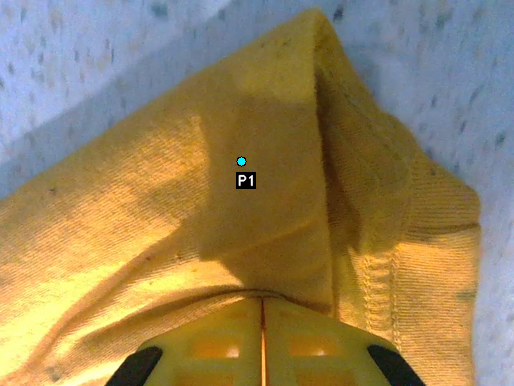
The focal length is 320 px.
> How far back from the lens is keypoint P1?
Approximately 0.081 m
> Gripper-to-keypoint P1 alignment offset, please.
0.006 m left, 0.044 m up
